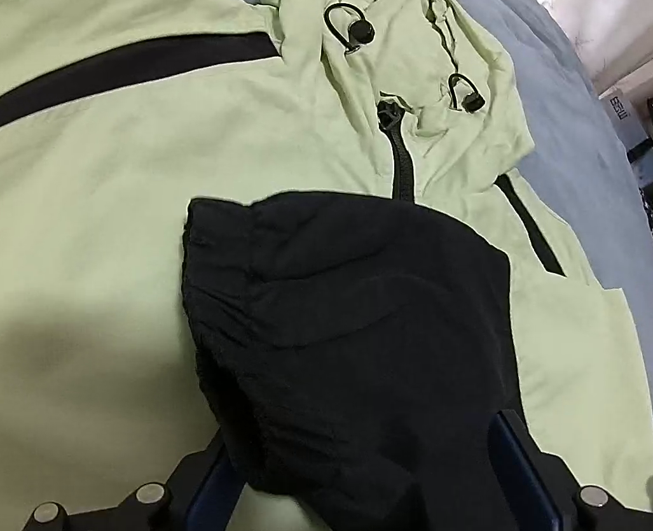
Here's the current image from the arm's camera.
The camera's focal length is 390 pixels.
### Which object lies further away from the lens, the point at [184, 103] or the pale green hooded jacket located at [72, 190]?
The point at [184, 103].

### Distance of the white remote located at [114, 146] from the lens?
Not in frame.

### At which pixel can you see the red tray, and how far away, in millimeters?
No red tray visible.

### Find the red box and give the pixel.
Not in frame.

